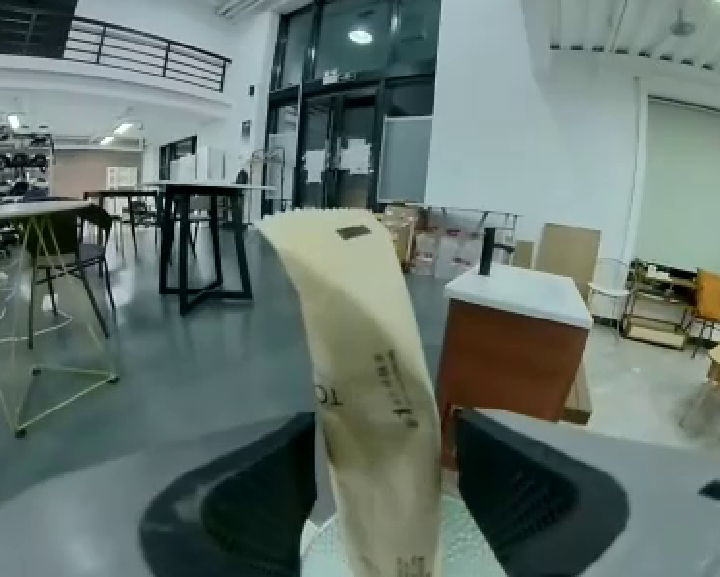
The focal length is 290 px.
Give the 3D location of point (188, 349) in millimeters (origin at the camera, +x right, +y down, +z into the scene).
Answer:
(-812, 295, 1294)

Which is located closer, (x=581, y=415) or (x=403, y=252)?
(x=581, y=415)

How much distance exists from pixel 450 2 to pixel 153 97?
515.9cm

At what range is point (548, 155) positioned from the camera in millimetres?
2602

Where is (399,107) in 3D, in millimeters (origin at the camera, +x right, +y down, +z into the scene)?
(553, -2678, 3836)

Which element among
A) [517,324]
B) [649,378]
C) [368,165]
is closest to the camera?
[517,324]

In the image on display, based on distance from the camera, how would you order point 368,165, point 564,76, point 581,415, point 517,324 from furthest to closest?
point 368,165, point 564,76, point 581,415, point 517,324

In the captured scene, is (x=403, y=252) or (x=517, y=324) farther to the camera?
(x=403, y=252)

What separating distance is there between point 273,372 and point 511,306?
962 millimetres

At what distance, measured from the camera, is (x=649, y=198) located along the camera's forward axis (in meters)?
2.178

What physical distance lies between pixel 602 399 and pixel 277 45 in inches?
285.45

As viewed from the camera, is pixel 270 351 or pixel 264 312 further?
pixel 264 312

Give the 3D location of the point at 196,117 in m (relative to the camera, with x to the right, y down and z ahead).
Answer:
(-3.540, -3.560, 5.252)

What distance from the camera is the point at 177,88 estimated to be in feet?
14.427

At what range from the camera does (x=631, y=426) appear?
117.0cm

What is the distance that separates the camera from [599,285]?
2.337 m

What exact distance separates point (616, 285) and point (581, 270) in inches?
16.88

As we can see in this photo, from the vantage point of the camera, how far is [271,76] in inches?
193.98

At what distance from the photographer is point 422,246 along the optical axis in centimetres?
309.2

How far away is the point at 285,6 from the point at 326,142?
3171 mm

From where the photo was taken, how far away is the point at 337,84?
4131mm

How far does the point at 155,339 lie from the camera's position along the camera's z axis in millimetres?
1328

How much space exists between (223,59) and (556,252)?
7176mm
